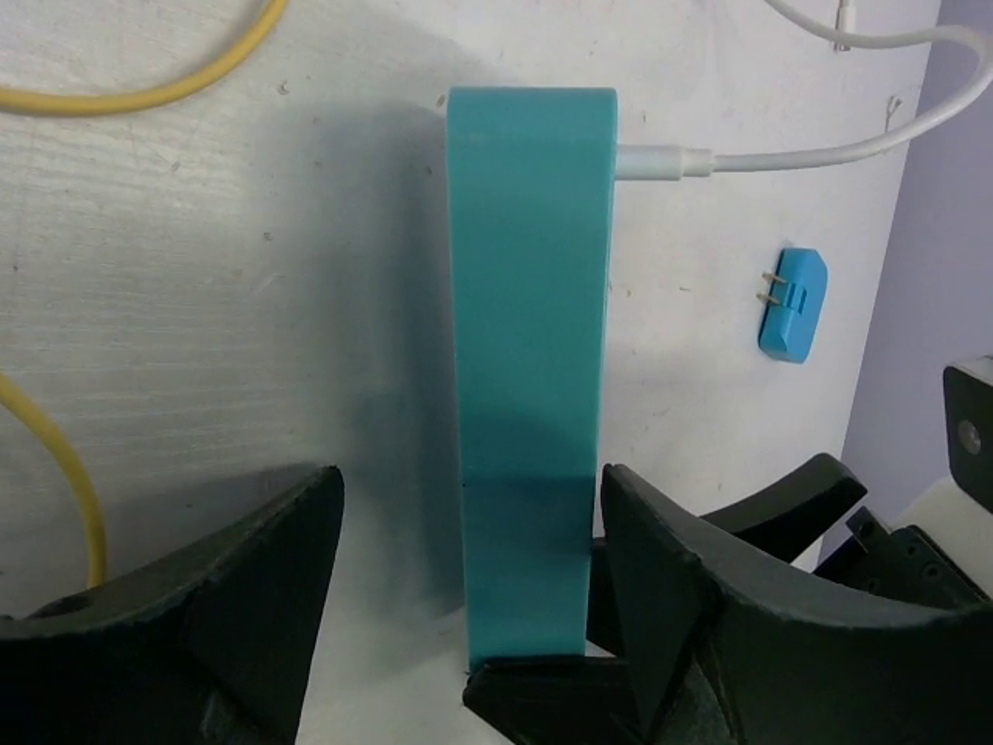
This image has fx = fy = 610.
If the camera's far clipping plane were pulled steadily inward, which of the small blue plug at (798,286) or the long teal plastic power strip at (529,148) would get clipped first?

The small blue plug.

If a person described the small blue plug at (798,286) as being to the left of the long teal plastic power strip at (529,148) here, did they make an error?

Yes.

To find the small blue plug at (798,286) in a copy of this photo flipped top-to-bottom, should you look on the right or left?

Right.

